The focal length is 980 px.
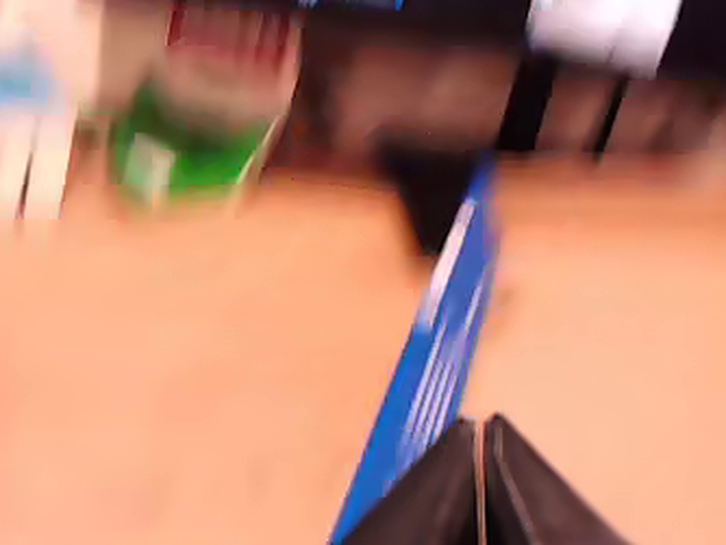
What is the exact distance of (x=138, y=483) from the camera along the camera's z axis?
0.357 meters

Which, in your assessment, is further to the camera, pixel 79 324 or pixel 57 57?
pixel 57 57

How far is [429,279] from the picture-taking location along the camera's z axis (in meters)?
0.518

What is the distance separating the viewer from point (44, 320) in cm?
42.9

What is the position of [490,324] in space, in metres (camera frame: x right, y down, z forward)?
(0.064, 0.026, 0.489)

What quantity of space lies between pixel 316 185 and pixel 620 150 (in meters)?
0.254

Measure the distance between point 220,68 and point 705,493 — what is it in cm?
35.2

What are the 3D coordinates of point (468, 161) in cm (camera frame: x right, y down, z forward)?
(7.1, -7.5, 65.4)

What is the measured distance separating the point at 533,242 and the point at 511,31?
0.131 m

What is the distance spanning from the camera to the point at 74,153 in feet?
1.854

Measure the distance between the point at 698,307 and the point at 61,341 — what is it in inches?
13.36

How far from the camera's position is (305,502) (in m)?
0.361

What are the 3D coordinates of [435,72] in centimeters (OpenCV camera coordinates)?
(4.9, -13.6, 65.9)

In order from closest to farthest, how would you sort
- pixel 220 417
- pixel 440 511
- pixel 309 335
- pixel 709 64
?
pixel 440 511 < pixel 220 417 < pixel 309 335 < pixel 709 64

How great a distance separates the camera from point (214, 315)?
0.452 meters

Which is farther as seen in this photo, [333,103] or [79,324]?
[333,103]

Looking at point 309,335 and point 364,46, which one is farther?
point 364,46

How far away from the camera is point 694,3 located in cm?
51.6

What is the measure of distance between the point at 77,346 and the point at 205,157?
177 millimetres

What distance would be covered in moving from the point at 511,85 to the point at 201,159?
225mm

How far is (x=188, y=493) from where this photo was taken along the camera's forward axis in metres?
0.356

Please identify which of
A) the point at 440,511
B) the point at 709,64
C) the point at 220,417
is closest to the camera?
the point at 440,511

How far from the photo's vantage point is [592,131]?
70.3 cm
